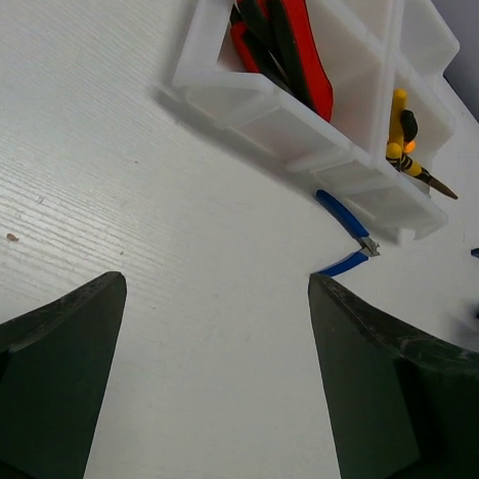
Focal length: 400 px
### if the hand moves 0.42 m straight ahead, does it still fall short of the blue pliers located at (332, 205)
no

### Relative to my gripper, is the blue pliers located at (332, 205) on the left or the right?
right

